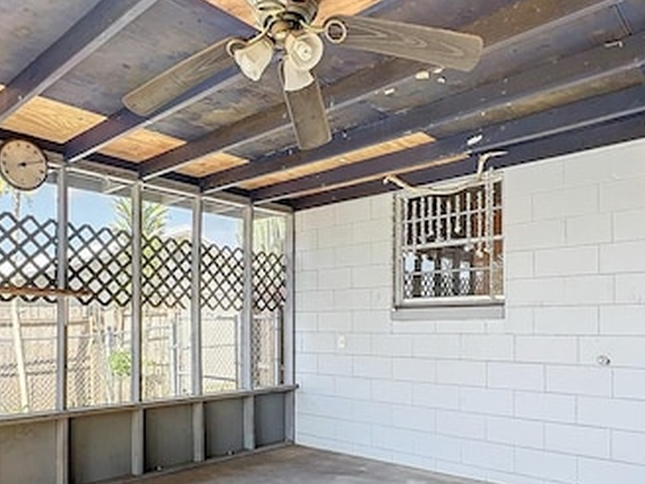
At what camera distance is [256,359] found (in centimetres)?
542

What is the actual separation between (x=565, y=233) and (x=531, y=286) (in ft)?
1.41

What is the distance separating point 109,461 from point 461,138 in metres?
3.55

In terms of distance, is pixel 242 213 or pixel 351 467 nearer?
pixel 351 467

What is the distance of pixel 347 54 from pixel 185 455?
11.4ft

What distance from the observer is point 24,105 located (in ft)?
10.1

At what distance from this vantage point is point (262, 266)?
5.59 metres

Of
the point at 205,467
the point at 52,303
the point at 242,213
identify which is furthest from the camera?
the point at 242,213

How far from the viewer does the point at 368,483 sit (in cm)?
421

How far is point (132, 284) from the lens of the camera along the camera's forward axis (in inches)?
170

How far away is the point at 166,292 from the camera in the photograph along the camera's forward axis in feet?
15.1

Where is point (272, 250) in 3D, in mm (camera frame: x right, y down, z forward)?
(-543, 118, 5749)

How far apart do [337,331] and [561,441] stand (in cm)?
214

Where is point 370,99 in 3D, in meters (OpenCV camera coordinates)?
(0.25, -0.80, 3.50)

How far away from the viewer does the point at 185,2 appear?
95.2 inches

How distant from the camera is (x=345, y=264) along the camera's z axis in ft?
17.8

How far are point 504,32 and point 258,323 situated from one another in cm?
365

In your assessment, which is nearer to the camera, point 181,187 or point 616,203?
point 616,203

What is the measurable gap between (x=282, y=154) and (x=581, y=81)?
7.07 feet

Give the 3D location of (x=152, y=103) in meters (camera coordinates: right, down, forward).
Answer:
(-0.70, -0.55, 2.30)

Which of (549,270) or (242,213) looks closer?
(549,270)

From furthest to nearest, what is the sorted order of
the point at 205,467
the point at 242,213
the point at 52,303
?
the point at 242,213 → the point at 205,467 → the point at 52,303

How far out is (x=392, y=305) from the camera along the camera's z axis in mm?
5047
